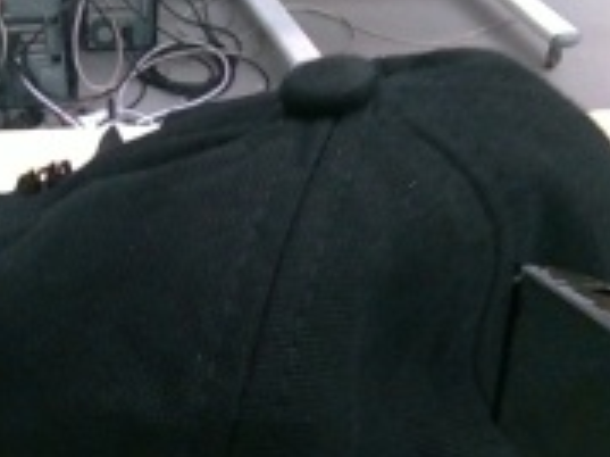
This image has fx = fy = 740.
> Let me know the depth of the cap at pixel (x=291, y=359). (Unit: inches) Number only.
3.9
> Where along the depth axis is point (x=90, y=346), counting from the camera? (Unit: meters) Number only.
0.103
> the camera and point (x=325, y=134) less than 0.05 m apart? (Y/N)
N
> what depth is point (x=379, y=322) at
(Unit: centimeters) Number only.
10.9
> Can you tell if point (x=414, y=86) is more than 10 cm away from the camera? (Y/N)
Y
